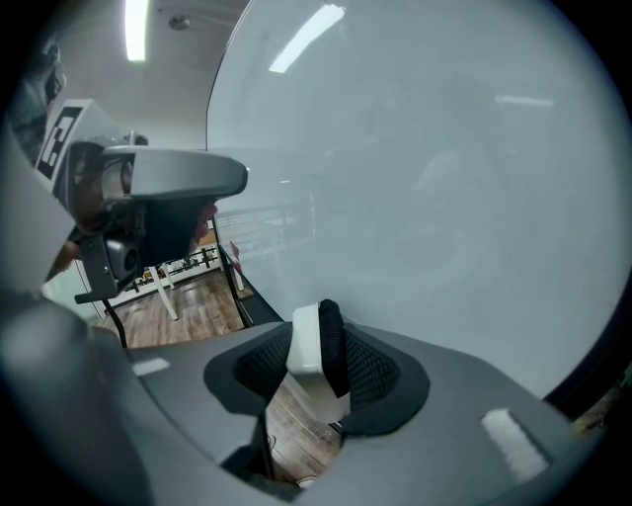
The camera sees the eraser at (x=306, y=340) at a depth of 0.099m.
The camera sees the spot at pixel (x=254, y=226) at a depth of 0.276m.
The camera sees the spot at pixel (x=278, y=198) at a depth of 0.183m.
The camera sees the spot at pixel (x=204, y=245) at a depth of 1.374m.
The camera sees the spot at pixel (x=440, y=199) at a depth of 0.063m.
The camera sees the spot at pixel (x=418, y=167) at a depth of 0.066m.
